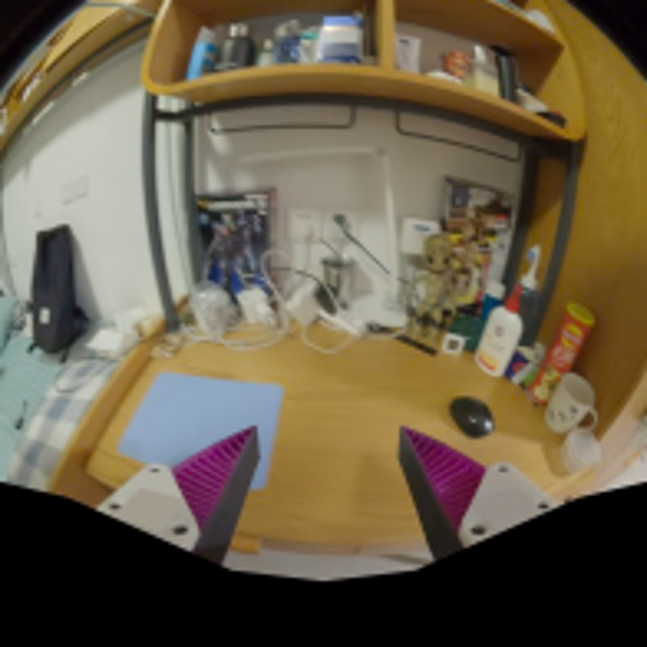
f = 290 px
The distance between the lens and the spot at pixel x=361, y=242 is 28.4 inches.
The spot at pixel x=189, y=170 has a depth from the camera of 23.3 inches.
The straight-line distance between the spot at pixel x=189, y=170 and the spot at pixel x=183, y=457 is 25.2 inches.
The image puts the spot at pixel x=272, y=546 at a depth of 11.6 inches.
